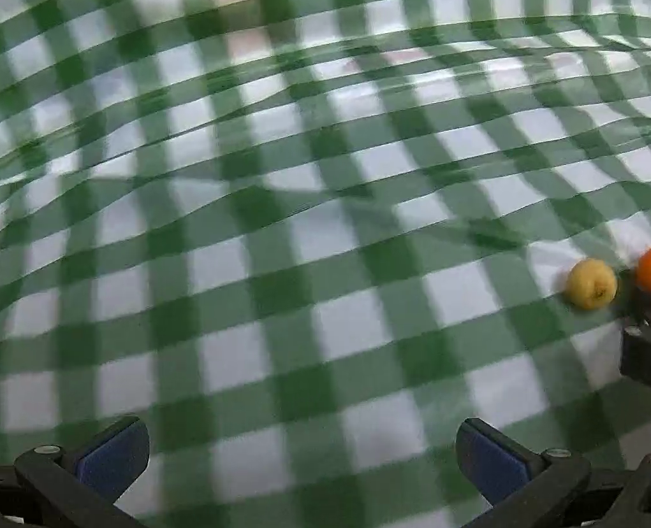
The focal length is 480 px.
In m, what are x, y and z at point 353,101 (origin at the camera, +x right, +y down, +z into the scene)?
(0.021, -0.118, 0.331)

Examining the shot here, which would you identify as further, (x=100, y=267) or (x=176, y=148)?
(x=176, y=148)

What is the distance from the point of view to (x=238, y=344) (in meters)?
0.235

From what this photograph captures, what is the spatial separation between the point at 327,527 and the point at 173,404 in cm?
9.7

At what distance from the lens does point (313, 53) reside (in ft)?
1.252

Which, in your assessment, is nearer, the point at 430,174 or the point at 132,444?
the point at 132,444

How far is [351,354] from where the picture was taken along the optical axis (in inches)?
8.87

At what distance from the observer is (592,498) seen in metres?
0.075

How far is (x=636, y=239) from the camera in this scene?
0.242 metres

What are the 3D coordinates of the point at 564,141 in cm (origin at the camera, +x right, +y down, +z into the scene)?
(17.0, -9.0, 30.0)

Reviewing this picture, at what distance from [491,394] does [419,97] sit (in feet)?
0.728

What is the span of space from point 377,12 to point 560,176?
0.218 meters

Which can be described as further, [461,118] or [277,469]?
[461,118]

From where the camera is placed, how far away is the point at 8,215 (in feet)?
1.033

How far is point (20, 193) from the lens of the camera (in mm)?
326

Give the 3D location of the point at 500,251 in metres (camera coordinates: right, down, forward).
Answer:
(0.097, -0.008, 0.250)

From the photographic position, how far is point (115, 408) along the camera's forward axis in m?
0.219

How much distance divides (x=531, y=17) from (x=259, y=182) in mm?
328

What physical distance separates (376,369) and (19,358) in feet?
0.669

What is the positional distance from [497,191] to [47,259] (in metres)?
0.295

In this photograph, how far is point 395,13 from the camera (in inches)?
14.97

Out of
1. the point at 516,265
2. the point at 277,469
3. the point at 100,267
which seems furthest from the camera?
the point at 100,267

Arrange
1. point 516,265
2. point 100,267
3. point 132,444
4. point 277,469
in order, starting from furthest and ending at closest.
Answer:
point 100,267, point 516,265, point 277,469, point 132,444
